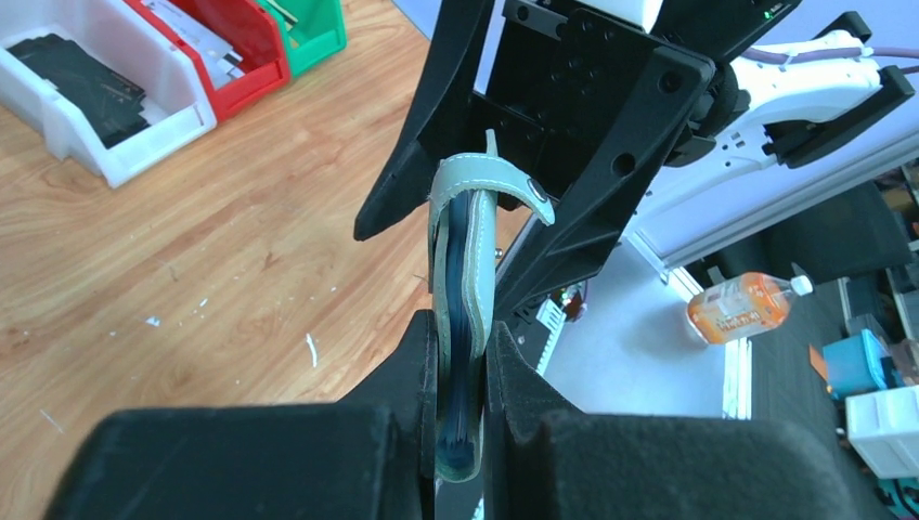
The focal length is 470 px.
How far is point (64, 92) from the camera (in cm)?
39.9
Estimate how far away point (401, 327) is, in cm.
52.9
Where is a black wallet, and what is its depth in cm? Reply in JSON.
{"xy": [76, 74], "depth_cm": 41.6}
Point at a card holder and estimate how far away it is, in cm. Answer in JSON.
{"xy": [464, 260], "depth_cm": 12.8}
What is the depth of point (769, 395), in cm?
278.7
